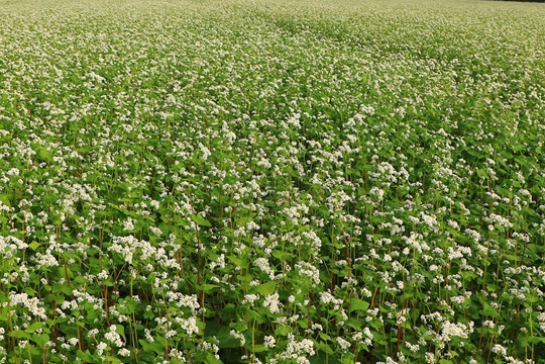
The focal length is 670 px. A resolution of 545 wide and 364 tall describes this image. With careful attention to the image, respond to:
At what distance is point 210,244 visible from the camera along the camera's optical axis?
20.5 feet

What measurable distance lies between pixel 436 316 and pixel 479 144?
17.1 ft

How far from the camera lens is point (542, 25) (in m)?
28.3

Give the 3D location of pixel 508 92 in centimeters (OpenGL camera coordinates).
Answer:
(480, 183, -1368)

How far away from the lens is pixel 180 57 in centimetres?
1685

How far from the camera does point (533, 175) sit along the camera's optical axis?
8431mm

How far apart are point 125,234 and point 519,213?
4049mm

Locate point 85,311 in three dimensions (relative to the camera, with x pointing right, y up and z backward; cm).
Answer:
(-137, -94, -488)

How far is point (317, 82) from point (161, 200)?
7096 millimetres

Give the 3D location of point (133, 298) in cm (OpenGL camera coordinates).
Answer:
(-103, -86, -497)

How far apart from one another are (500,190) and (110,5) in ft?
123

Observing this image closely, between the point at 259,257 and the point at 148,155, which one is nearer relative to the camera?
the point at 259,257

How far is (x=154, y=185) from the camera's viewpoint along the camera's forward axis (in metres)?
7.75

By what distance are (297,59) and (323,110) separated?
18.8ft

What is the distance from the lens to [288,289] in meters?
5.36

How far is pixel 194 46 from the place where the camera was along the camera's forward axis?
61.9ft

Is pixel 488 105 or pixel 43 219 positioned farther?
pixel 488 105

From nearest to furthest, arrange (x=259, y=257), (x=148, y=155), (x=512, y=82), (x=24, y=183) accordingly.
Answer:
(x=259, y=257) < (x=24, y=183) < (x=148, y=155) < (x=512, y=82)

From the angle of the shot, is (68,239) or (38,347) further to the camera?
(68,239)

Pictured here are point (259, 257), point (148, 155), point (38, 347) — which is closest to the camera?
point (38, 347)

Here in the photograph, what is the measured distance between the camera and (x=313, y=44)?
2007cm

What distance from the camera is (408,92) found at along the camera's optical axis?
41.7 feet

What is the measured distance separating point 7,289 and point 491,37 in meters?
20.5
